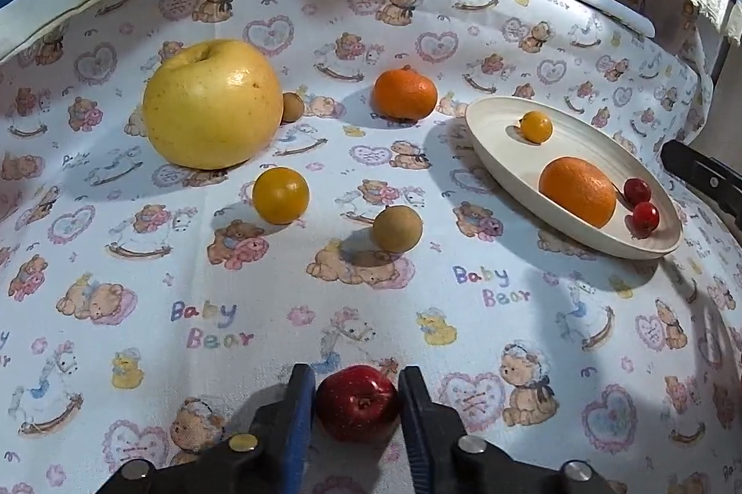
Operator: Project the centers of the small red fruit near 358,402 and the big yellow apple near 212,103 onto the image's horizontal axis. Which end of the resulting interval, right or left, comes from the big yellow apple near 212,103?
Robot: left
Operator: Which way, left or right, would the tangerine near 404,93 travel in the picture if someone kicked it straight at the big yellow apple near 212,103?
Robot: left
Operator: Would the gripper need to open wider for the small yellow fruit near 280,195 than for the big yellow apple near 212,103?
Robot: no
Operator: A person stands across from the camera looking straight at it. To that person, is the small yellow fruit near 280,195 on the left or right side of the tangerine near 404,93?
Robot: right
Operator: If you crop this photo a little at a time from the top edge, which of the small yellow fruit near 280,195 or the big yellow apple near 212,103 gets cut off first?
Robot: the big yellow apple
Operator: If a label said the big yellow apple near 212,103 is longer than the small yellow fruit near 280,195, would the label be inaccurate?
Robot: no
